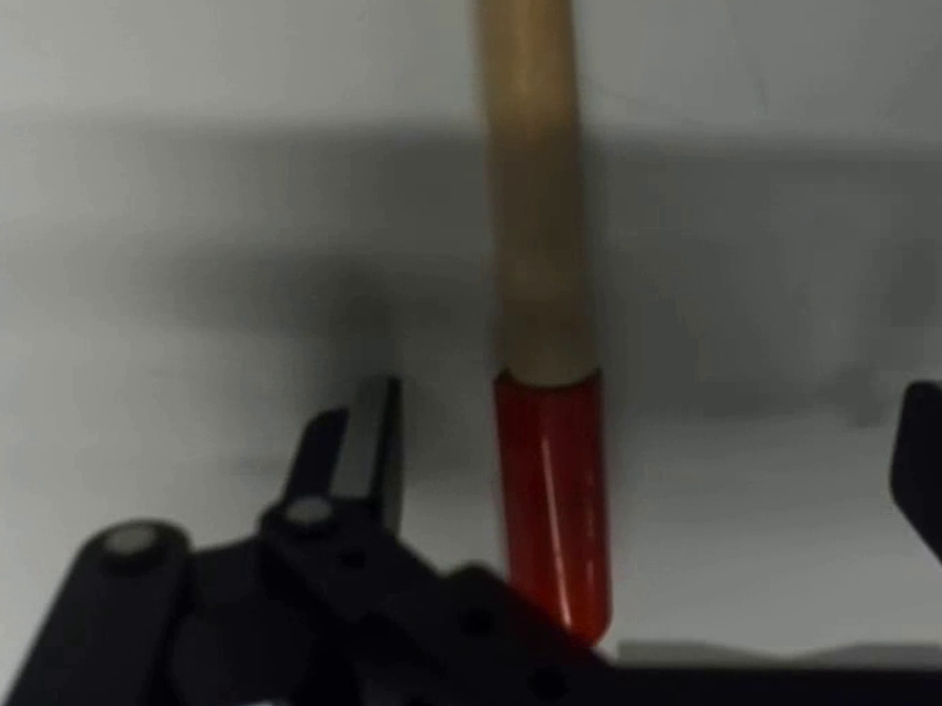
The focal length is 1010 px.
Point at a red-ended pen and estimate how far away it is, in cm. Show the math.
Location: (549, 382)
Endpoints: (493, 228), (584, 222)
Apparent span = √((584 − 493)² + (228 − 222)²) = 91 px
Real span ≈ 1.4 cm
Distance from the camera = focal length × real span / apparent span = 1010 × 1.4 / 91 = 15.5 cm
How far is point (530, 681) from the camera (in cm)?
8.5
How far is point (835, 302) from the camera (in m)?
0.169
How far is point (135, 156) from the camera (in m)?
0.141
